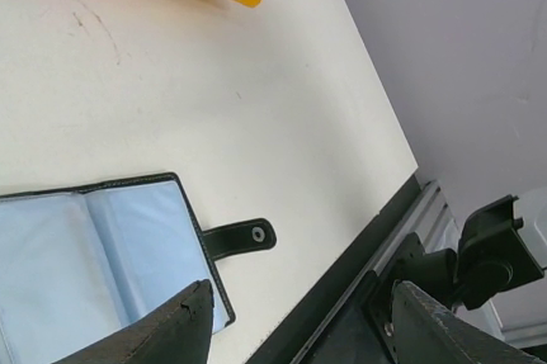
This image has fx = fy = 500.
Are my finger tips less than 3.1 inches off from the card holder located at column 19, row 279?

No

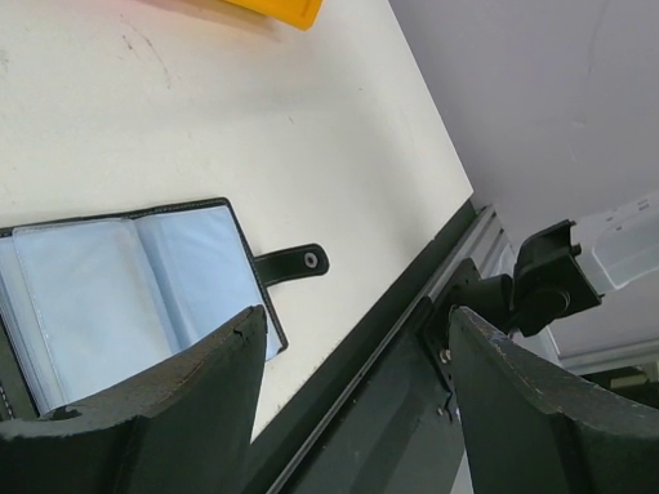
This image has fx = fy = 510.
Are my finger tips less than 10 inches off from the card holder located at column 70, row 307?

Yes

